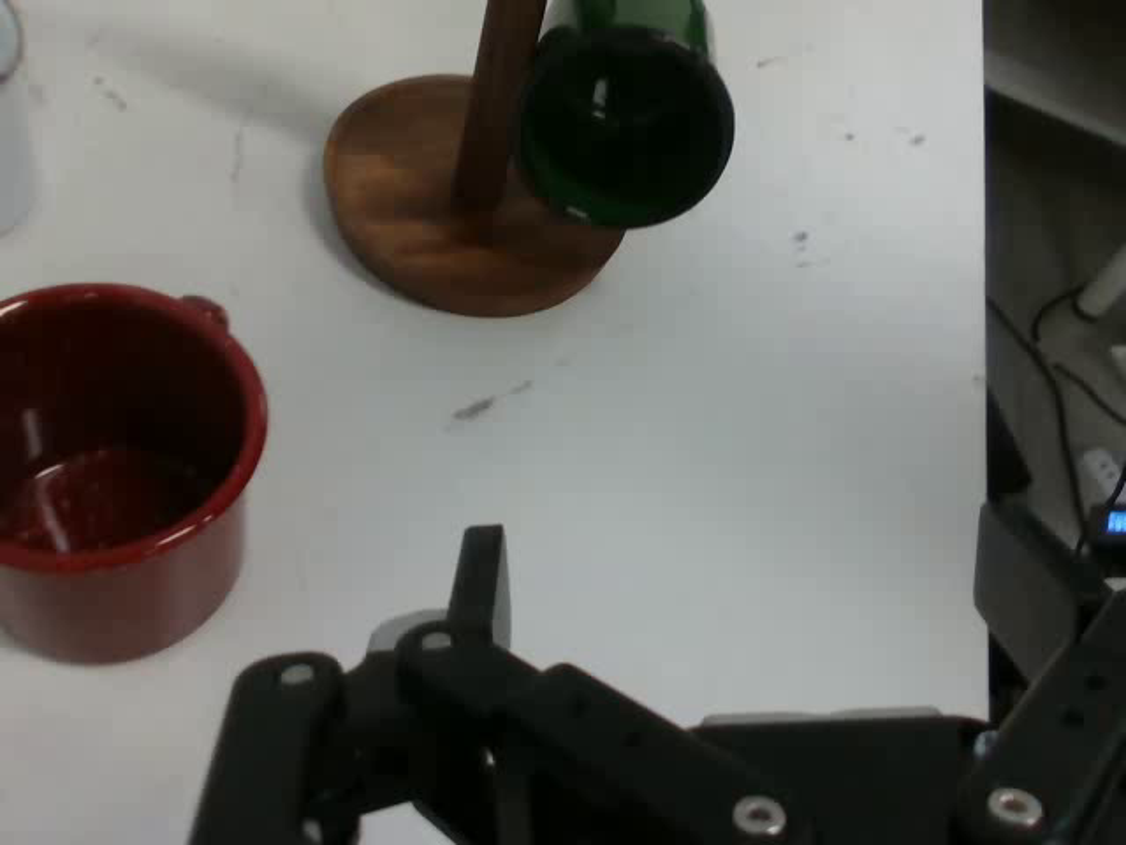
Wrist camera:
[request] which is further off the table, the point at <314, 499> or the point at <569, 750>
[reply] The point at <569, 750>
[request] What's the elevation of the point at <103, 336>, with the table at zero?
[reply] Around 6.3 cm
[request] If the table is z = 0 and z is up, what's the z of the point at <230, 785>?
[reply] Around 26.0 cm
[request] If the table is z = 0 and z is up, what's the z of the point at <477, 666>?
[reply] Around 25.4 cm
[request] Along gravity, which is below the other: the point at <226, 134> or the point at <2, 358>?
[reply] The point at <226, 134>
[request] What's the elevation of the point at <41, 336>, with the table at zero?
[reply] Around 6.6 cm
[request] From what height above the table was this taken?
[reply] Around 37.7 cm
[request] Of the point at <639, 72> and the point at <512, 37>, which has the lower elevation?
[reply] The point at <639, 72>
